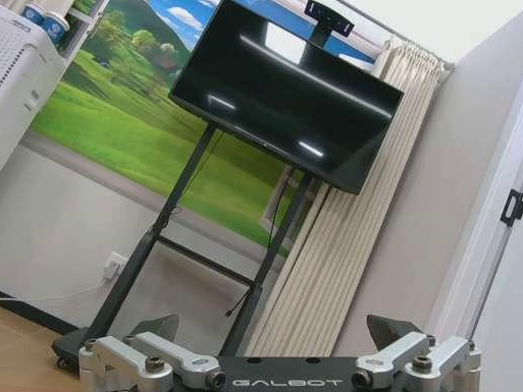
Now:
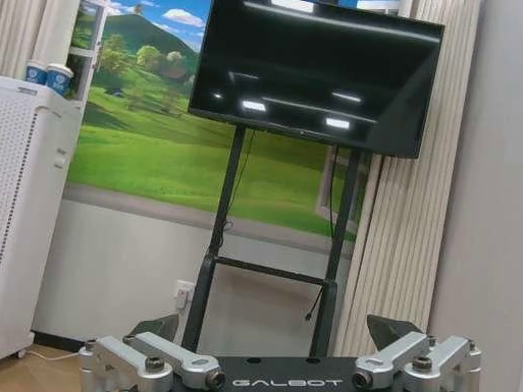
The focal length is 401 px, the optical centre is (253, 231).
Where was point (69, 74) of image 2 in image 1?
[66, 27]
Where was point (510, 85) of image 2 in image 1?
[443, 155]
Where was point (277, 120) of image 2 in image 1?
[247, 128]
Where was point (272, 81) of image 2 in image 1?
[251, 94]
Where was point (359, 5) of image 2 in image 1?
[340, 56]
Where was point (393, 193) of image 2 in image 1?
[330, 222]
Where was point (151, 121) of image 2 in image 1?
[129, 98]
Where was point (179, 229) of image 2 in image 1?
[128, 204]
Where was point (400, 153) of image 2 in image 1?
[346, 186]
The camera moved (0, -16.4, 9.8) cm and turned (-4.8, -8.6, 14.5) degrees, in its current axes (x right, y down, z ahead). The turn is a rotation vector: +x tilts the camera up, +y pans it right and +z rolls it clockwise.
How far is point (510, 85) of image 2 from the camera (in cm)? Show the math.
In image 1: (443, 155)
Lens distortion: small
Corrected for the turn = (443, 155) rotated by (4.8, 8.6, -14.5) degrees = (495, 53)
Disparity in y = 53 - 85 = -32 px
Pixels from centre = 53 - 231 = -178 px
Depth = (focal length * move down - pixels from centre * move ahead) / disparity = (401 * (-16.4) - (-178) * 9.8) / (-32) = (-6576.4 - (-1744.4)) / (-32) = -4832 / (-32) = 151.0 cm
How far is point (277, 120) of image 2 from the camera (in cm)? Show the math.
In image 1: (247, 128)
Lens distortion: small
Corrected for the turn = (247, 128) rotated by (4.8, 8.6, -14.5) degrees = (277, 88)
Disparity in y = 88 - 120 = -32 px
Pixels from centre = 88 - 231 = -143 px
Depth = (focal length * move down - pixels from centre * move ahead) / disparity = (401 * (-16.4) - (-143) * 9.8) / (-32) = (-6576.4 - (-1401.4)) / (-32) = -5175 / (-32) = 161.7 cm
